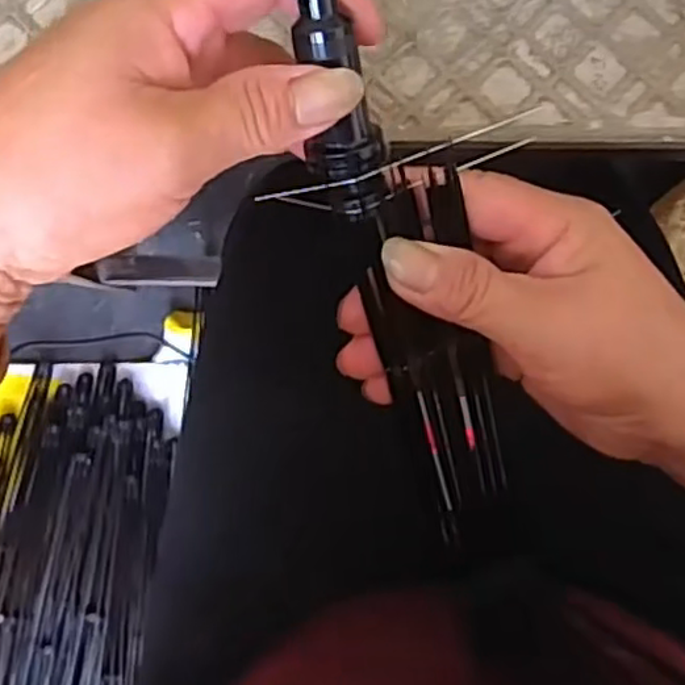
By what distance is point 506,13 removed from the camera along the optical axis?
292 mm

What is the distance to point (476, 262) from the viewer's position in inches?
9.94

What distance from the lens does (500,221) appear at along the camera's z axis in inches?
9.96

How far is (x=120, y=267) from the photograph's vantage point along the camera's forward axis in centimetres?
95.8

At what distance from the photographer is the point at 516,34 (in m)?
0.291

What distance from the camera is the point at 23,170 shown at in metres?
0.185

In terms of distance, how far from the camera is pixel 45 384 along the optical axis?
3.563 ft

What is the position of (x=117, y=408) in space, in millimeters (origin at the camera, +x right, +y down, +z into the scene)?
(-283, 72, 1056)

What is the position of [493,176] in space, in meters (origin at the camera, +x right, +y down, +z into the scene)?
(0.049, -0.055, 0.253)

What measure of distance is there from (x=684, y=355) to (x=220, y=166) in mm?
148

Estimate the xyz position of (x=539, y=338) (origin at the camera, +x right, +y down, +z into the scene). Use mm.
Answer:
(60, -3, 246)

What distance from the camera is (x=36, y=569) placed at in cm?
104.9

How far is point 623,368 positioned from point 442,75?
0.421 feet

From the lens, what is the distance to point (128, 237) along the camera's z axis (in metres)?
0.203

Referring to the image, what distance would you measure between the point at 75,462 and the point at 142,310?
8.10 inches
